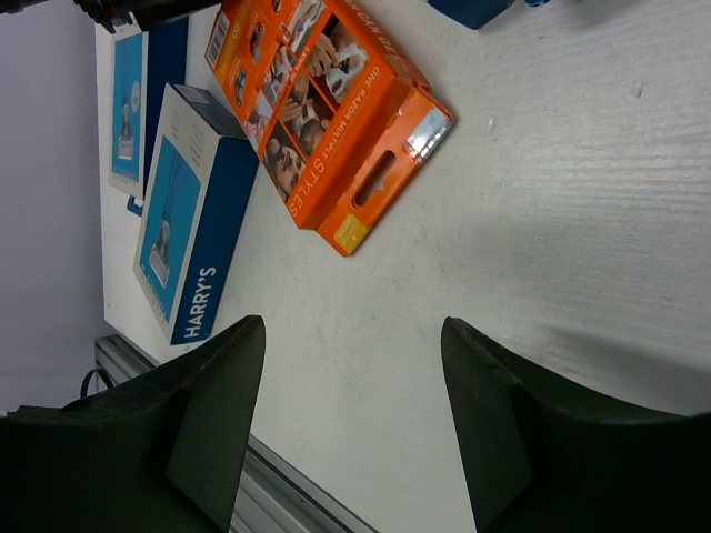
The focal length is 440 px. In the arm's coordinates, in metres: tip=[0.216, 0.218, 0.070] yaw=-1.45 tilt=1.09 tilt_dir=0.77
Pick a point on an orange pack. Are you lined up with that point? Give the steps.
Orange pack: pixel (341, 119)
Where the gripper would land if it went straight down: (464, 298)
Error right in the image ~ -0.056 m
Error up in the image ~ 0.084 m
Image right, in the arm's axes = (cos(yaw), sin(yaw)) = (cos(-1.45), sin(-1.45)) = (0.121, -0.993)
Image up, in the arm's axes = (-sin(yaw), cos(yaw)) = (0.993, 0.121)
Move = error right * image right + error up * image up = -0.056 * (0.121, -0.993) + 0.084 * (0.993, 0.121) = (0.077, 0.066) m
New position = tip + move = (0.216, 0.218) + (0.077, 0.066) = (0.293, 0.284) m
Distance to move = sqrt(0.077**2 + 0.066**2) = 0.101 m
Lined up (within 0.02 m)? 0.101 >= 0.02, so no
